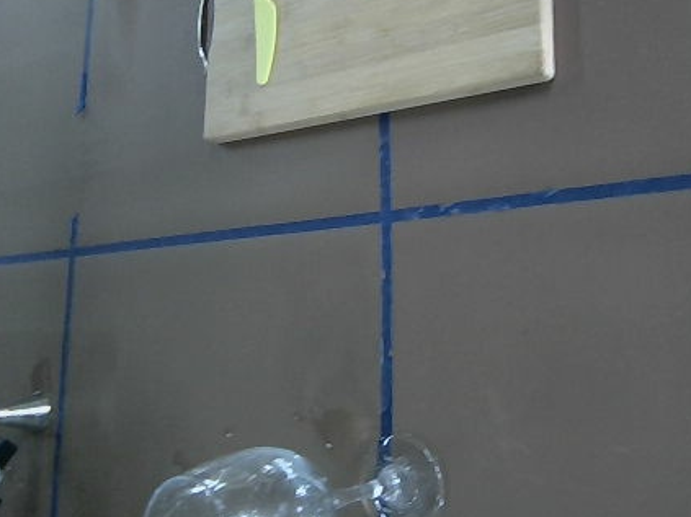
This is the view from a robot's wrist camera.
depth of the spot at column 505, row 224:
52cm.
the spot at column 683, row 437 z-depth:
43cm.
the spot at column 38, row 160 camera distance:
88cm.
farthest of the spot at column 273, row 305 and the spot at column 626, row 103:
The spot at column 273, row 305.
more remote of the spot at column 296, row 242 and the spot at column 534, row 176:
The spot at column 296, row 242.
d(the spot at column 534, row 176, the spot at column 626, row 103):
8cm.
